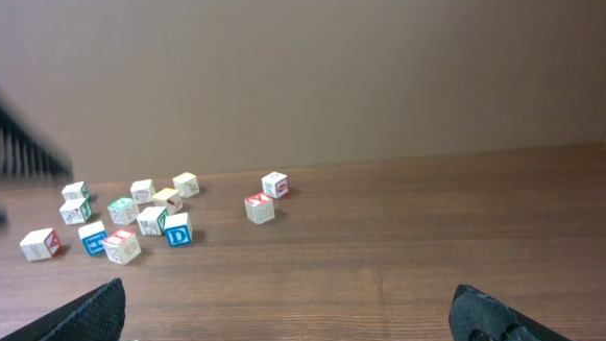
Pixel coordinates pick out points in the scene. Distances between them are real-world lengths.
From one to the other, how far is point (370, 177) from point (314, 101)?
0.529 ft

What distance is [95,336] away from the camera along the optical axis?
0.078m

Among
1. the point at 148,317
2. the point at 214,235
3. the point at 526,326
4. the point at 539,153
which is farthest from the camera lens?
the point at 539,153

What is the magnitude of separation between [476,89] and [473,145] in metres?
0.102

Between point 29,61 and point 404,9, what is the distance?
626 millimetres

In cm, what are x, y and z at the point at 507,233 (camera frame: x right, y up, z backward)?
(23.9, -7.4, -40.4)

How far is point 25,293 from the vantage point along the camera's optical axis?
37.4 cm

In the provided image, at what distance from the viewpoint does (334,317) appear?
12.27 inches

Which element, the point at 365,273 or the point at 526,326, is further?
the point at 365,273

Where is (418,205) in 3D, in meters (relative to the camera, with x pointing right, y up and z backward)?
(0.159, -0.049, -0.474)

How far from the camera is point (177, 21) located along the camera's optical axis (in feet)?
1.744

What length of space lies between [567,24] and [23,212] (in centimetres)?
94.1

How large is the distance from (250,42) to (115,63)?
23.5cm

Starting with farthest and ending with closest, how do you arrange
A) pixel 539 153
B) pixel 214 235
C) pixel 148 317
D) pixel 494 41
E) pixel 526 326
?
pixel 539 153
pixel 494 41
pixel 214 235
pixel 148 317
pixel 526 326

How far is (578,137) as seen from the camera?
2.007ft

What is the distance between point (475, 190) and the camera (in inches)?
19.68

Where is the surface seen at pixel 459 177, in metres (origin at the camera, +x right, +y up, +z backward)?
(0.243, -0.012, -0.537)

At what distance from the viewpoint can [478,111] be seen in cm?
59.3

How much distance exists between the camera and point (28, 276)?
15.78 inches

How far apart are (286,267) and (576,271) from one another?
0.291m

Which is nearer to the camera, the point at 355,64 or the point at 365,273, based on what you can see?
the point at 365,273

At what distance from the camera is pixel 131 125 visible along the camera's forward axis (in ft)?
1.988

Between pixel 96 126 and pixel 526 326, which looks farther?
pixel 96 126
